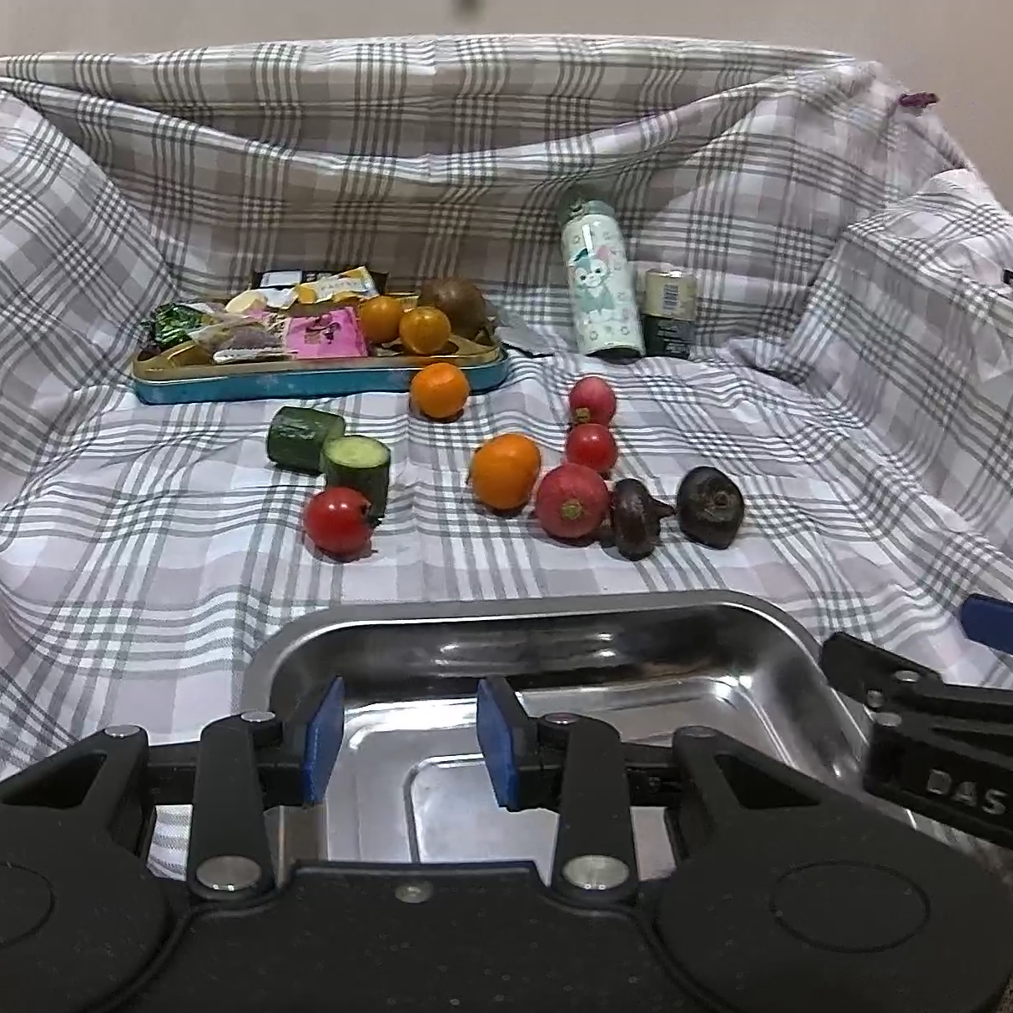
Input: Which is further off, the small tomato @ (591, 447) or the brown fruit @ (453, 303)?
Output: the brown fruit
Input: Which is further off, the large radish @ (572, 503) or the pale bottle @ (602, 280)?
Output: the pale bottle
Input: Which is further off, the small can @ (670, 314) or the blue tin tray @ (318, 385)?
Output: the small can
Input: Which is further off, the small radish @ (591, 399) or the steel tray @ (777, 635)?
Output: the small radish
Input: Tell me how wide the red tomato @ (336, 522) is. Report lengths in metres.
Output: 0.033 metres
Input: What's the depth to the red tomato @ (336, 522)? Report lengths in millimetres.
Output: 295 millimetres
